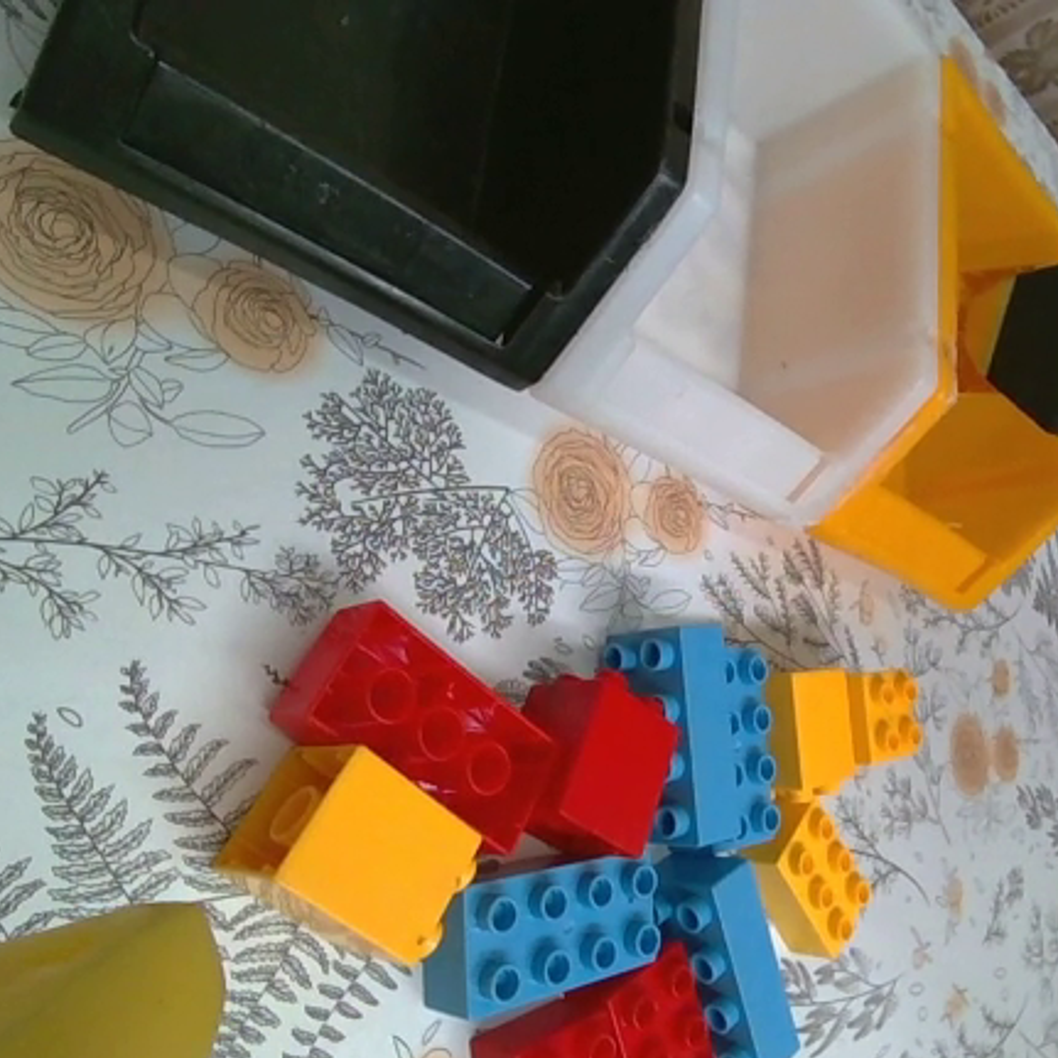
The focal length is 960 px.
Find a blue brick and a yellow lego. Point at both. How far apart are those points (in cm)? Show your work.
Blue brick: pixel (533, 934), depth ≈ 24.0 cm
Yellow lego: pixel (344, 845), depth ≈ 19.4 cm
Gap across the image ≈ 4.7 cm
Depth gap = 24.0 − 19.4 = 4.6 cm
Total distance = √(gap across the image² + depth gap²) = √(4.7² + 4.6²) = 6.6 cm
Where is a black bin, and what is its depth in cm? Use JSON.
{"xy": [457, 165], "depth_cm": 27.3}
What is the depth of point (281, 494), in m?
0.227
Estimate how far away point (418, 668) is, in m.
0.222
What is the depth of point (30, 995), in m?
0.072
